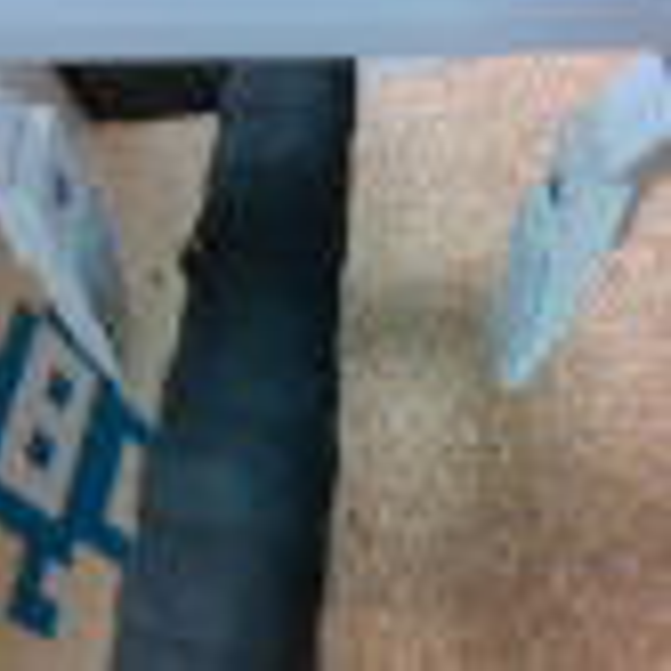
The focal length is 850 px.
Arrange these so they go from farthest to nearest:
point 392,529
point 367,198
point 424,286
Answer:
1. point 367,198
2. point 424,286
3. point 392,529

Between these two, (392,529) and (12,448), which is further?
(392,529)

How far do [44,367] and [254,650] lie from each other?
10.8cm

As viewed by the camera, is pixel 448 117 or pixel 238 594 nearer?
pixel 238 594

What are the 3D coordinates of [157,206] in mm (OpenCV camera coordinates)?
(-54, -39, 258)

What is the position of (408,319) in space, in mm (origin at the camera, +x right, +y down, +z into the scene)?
(29, -6, 334)

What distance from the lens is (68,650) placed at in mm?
200

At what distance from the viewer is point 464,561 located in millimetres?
271

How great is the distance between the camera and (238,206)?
0.513ft

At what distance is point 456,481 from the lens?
287mm

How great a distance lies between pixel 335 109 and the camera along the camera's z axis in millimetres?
175

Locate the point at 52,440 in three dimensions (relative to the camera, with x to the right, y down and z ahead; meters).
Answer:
(-0.066, 0.025, 0.199)

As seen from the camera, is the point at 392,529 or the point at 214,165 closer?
the point at 214,165

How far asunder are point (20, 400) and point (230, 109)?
80 millimetres

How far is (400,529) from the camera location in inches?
11.20

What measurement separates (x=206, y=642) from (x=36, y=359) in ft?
0.342

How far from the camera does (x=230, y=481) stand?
123 millimetres

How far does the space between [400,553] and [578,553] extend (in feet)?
0.185

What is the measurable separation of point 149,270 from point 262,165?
0.325 feet

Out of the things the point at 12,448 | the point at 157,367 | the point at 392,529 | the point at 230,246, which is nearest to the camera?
the point at 230,246

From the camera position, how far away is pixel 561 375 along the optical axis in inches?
11.65

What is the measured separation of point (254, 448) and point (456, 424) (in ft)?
0.599

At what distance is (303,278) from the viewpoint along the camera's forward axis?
0.149 metres
